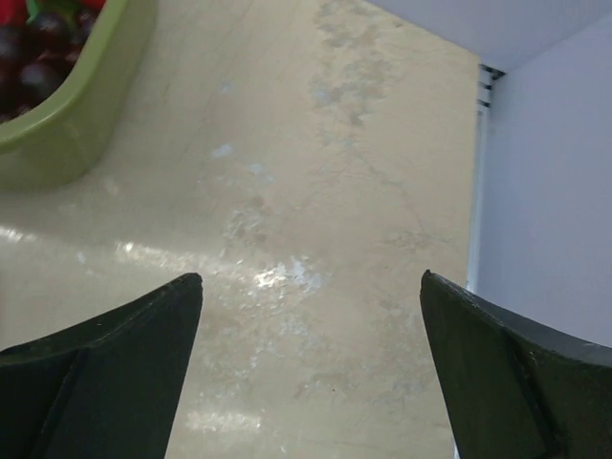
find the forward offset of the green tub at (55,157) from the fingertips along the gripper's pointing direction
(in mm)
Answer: Approx. 114mm
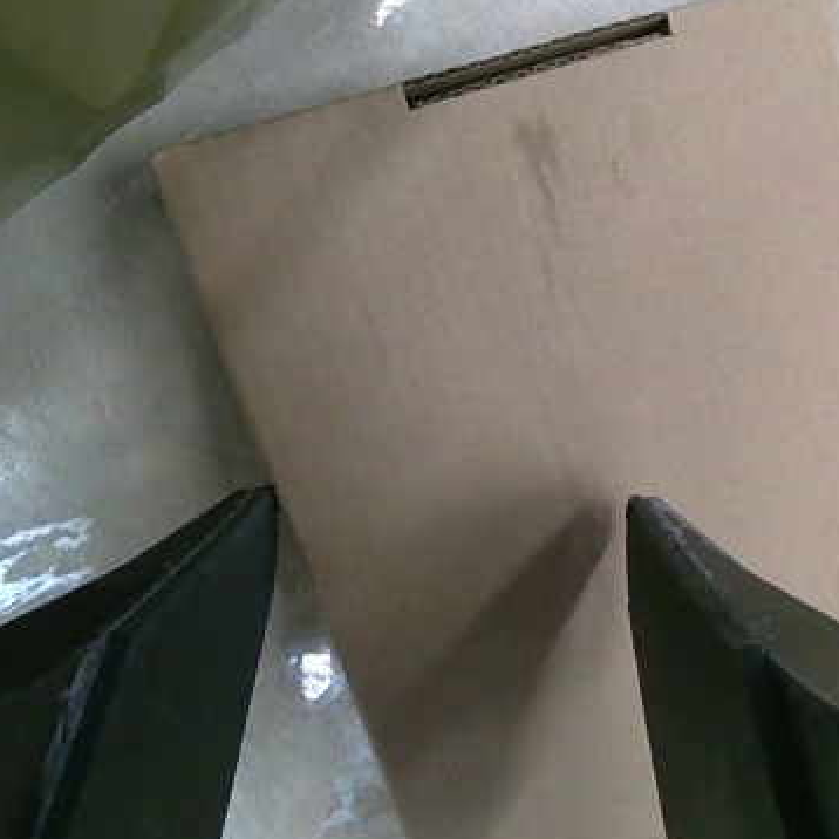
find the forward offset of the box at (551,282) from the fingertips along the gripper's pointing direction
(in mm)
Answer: Approx. 28mm
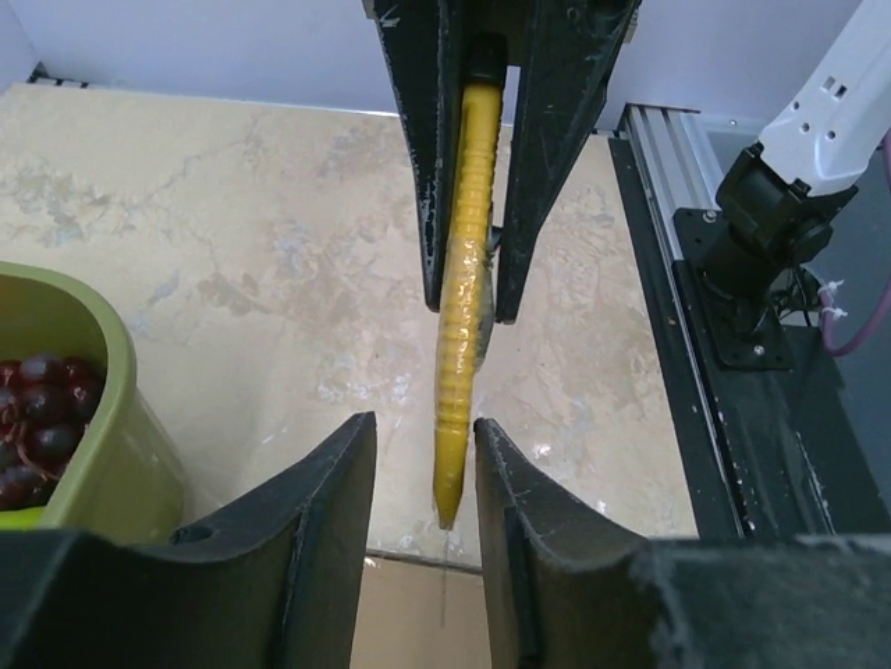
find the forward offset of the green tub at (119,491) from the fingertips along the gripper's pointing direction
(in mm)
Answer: Approx. 39mm
